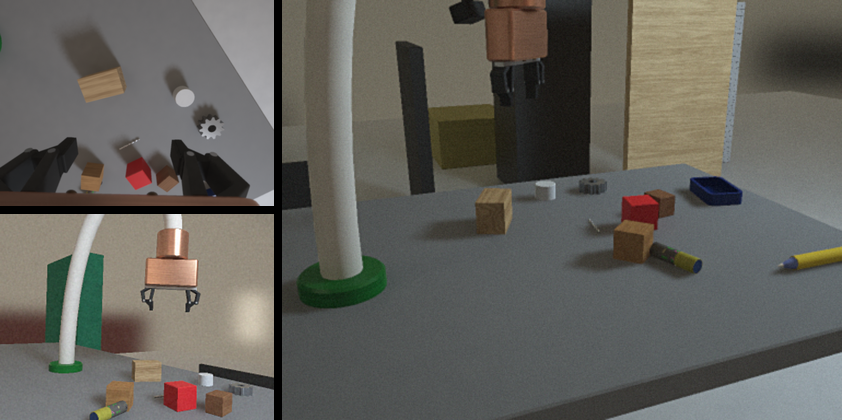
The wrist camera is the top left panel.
the depth at the block at x=139, y=173, in cm?
28.8 centimetres
the depth at the cylinder at x=183, y=96, in cm?
25.1 centimetres
the depth at point x=65, y=101, in cm?
28.5 centimetres
the depth at the gear at x=211, y=129, in cm?
28.6 centimetres
the depth at point x=110, y=85, in cm?
22.7 centimetres
the depth at point x=109, y=19, in cm?
23.8 centimetres
For this image, is point x=108, y=28 less than 14 centimetres away from the camera?
no
